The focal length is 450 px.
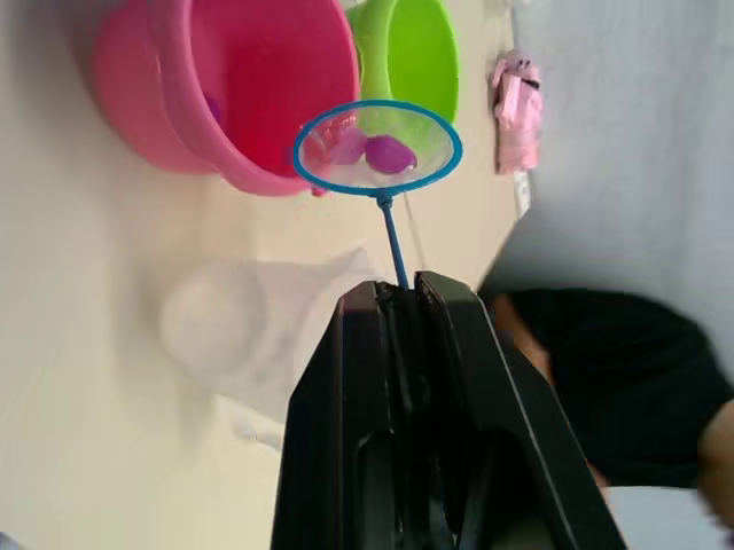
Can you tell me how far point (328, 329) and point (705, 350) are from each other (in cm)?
102.5

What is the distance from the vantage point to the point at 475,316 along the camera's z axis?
0.070m

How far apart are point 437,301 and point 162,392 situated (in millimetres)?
229

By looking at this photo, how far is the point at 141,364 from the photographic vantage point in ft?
0.800

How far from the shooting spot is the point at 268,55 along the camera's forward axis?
0.242 metres

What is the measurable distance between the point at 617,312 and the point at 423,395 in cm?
91.3

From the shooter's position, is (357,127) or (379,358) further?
(357,127)

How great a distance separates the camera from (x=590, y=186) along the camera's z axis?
810 mm

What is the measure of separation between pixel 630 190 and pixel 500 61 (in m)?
0.353

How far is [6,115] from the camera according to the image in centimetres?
19.0

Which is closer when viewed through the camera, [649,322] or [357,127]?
[357,127]

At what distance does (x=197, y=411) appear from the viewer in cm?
26.8

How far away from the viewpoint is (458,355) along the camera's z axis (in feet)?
0.208

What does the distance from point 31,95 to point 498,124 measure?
0.581m

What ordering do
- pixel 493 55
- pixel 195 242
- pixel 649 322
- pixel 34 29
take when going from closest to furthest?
pixel 34 29
pixel 195 242
pixel 493 55
pixel 649 322

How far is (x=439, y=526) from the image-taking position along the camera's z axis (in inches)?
2.56

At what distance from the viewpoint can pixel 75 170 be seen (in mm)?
213

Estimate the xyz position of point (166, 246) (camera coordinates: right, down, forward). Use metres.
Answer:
(-0.114, -0.014, 0.253)

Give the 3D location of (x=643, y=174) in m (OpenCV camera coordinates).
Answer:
(0.468, -0.164, 0.753)

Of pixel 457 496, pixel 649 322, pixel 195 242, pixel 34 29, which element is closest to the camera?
pixel 457 496

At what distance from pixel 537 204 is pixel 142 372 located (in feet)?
2.612

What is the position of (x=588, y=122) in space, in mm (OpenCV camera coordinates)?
(367, -248, 739)

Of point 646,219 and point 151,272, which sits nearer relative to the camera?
point 151,272
